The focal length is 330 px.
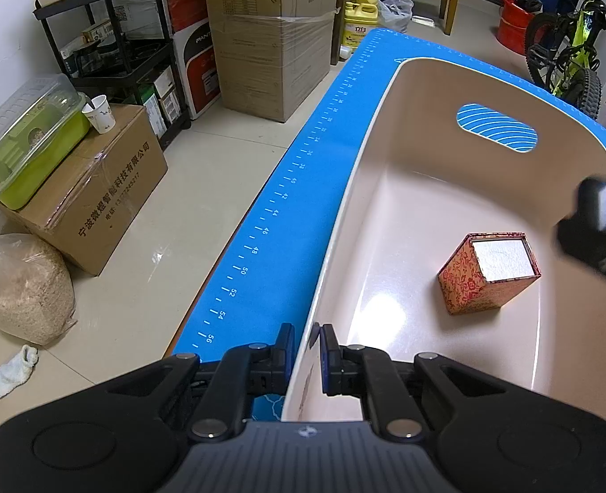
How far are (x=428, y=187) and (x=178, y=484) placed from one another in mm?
302

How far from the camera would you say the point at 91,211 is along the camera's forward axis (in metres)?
0.653

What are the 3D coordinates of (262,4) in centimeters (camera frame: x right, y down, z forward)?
(-10.4, -61.1, 66.9)

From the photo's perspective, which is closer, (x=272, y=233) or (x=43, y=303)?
(x=272, y=233)

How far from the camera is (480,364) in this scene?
213 millimetres

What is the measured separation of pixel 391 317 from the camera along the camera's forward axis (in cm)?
23.2

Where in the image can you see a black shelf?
(117, 46)

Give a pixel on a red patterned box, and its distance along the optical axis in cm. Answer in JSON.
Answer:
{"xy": [486, 273], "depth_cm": 18.8}

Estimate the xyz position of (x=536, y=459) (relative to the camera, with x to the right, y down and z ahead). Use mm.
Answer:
(44, 40, 41)

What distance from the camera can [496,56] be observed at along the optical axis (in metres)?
1.388

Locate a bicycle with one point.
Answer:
(575,51)

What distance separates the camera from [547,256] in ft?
0.822

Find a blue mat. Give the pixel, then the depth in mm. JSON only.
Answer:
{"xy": [290, 211], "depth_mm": 277}

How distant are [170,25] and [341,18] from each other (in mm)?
645

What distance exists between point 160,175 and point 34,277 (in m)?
0.452

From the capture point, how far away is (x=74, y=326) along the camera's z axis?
0.668 metres

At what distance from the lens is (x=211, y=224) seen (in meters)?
0.818

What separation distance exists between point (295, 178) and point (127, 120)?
2.084 feet

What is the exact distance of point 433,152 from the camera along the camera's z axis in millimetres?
279

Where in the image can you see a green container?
(28, 140)

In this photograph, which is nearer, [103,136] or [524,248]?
[524,248]

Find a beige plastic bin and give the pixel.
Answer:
[352, 211]

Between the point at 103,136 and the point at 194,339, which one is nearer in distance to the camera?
the point at 194,339
